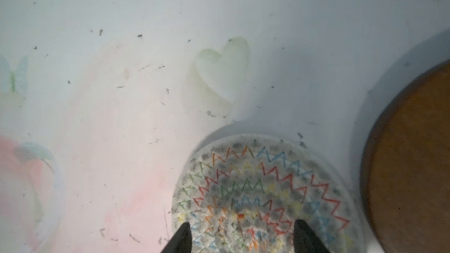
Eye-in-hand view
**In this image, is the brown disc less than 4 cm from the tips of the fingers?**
No

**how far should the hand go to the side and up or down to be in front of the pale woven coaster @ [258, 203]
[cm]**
Right: 1.0 cm; up: 0.3 cm

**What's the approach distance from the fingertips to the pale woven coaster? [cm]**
Approx. 1.3 cm

